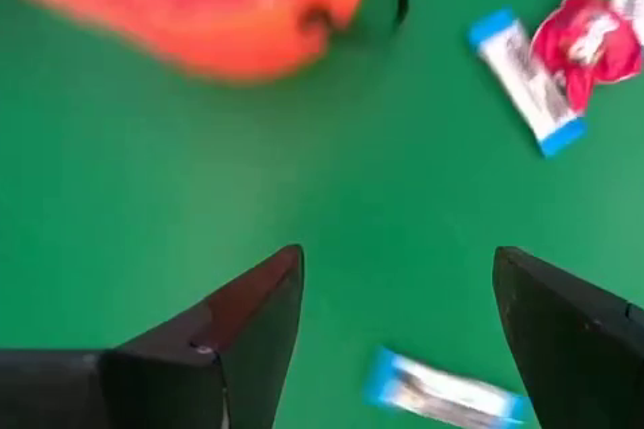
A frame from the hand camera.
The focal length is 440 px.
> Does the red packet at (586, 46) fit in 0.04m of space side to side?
no
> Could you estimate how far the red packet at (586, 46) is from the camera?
0.260m
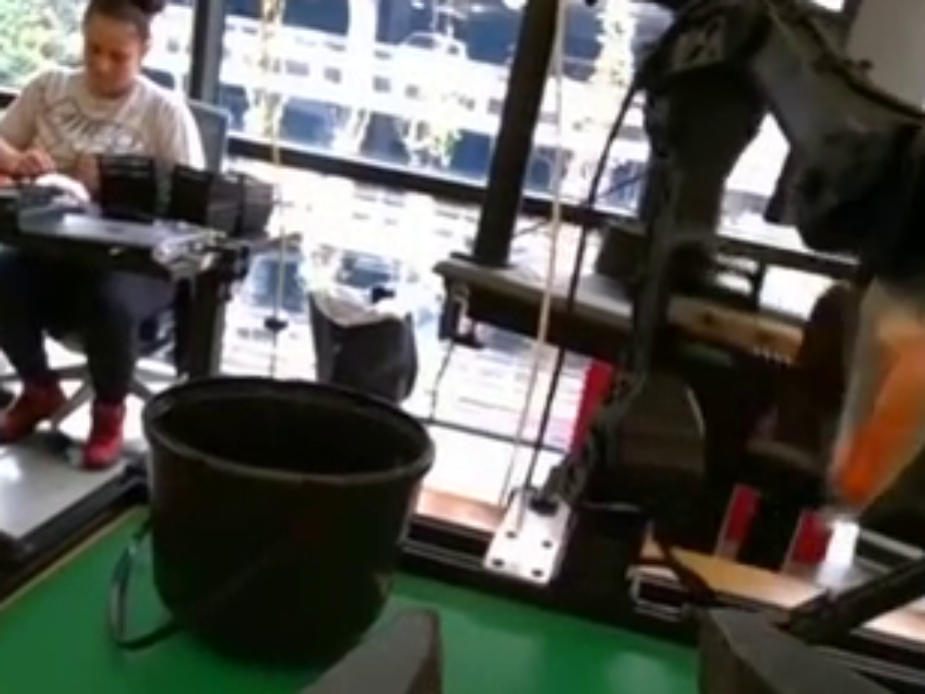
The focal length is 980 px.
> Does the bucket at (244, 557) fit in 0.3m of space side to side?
yes
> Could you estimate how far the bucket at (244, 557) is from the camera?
0.538m
